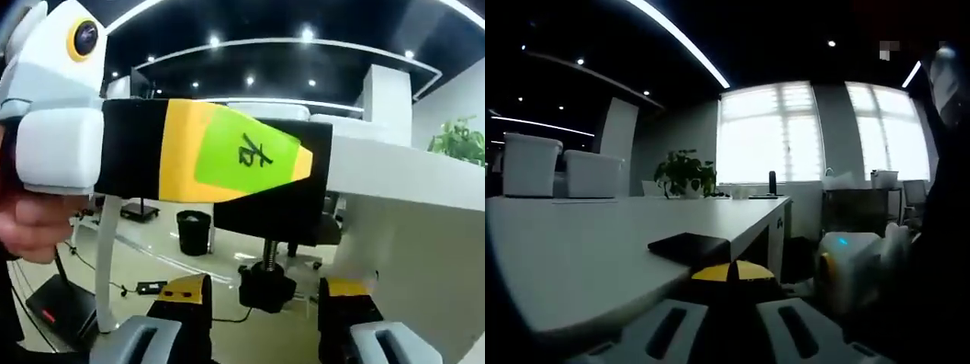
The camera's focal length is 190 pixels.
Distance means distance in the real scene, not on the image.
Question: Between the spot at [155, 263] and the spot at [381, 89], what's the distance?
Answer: 363.1 cm.

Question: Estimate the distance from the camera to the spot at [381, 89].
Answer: 224.7 cm.

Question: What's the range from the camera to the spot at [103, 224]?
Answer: 48.3 cm.

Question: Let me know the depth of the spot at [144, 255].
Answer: 122.2 cm.

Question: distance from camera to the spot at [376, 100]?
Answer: 231.1 cm.

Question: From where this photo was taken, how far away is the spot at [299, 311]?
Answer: 82.6 cm.

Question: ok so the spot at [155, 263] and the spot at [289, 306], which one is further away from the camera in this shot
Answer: The spot at [155, 263].

